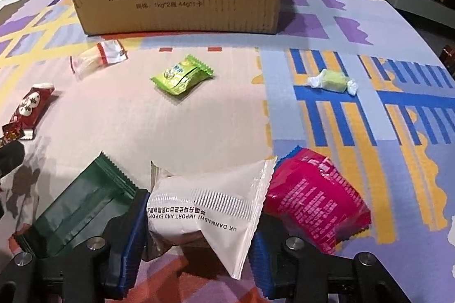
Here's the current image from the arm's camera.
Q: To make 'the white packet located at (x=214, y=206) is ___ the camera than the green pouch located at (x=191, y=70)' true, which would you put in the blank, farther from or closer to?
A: Closer to.
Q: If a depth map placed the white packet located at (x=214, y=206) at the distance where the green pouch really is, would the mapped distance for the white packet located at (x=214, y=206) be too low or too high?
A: Too high.
